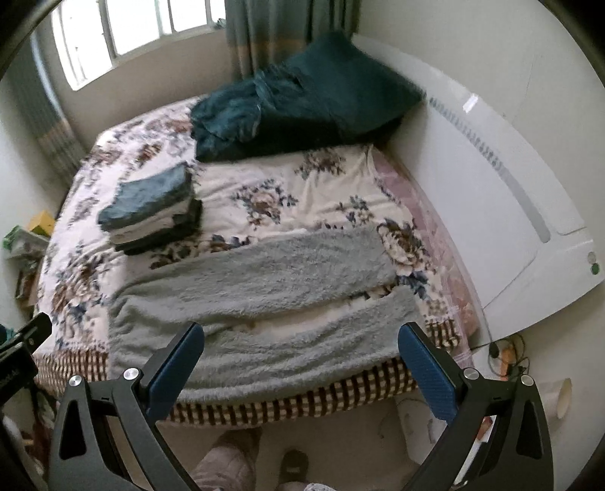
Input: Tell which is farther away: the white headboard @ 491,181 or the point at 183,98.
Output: the point at 183,98
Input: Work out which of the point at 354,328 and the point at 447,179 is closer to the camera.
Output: the point at 354,328
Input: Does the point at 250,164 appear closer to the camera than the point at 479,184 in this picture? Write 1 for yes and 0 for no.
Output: 0
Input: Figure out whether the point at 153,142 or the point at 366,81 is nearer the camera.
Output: the point at 366,81
